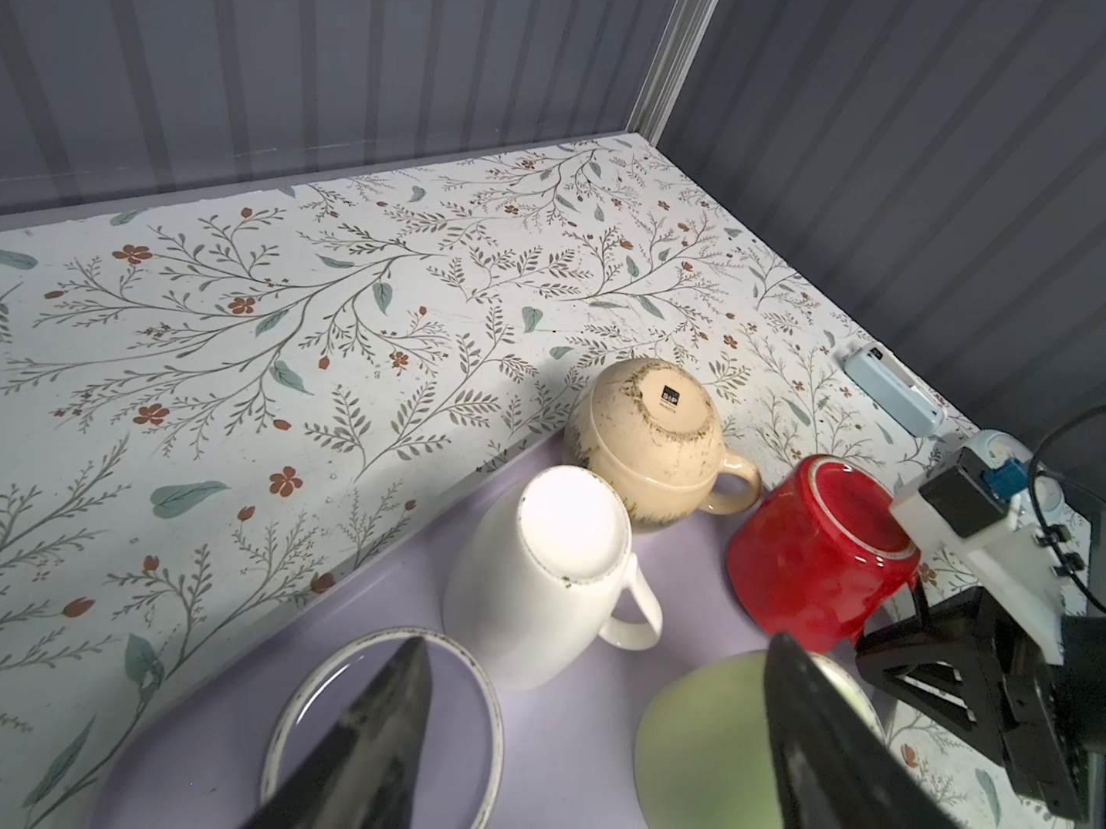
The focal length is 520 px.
Input: Would shifting the beige mug @ (644, 435) a little to the right in the picture bring it closer to the red mug @ (820, 557) there?
Output: yes
Input: Were the wrist camera rolled upside down about its lens axis, would the white mug @ (546, 564) show up to the left or right of the red mug @ (820, 557)?
Output: right
Input: If only the left half of the picture were kept, would the part of the lilac tray @ (187, 773) be cropped out?
Output: no
